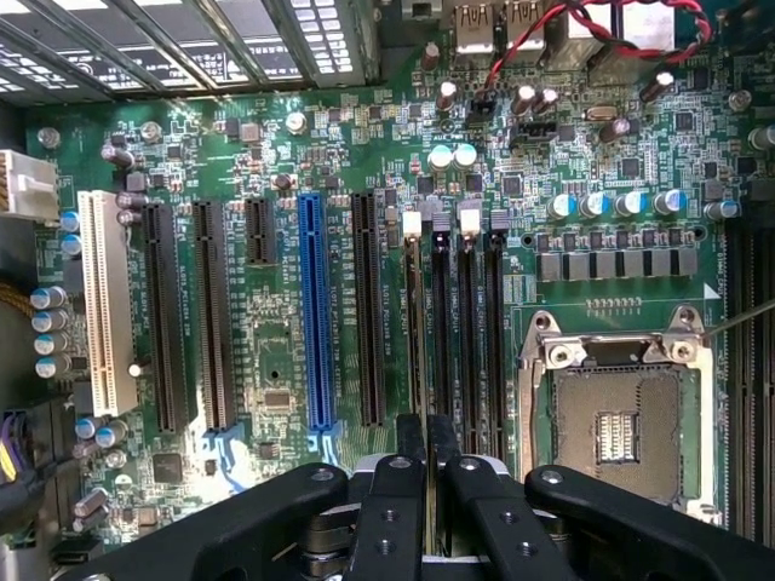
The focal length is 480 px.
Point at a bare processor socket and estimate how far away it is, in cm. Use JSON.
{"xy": [618, 429], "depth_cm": 18.9}
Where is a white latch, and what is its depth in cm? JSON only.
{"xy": [412, 223], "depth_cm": 17.1}
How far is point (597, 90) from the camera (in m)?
0.18
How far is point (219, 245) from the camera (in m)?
0.19
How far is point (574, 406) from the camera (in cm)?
18.9
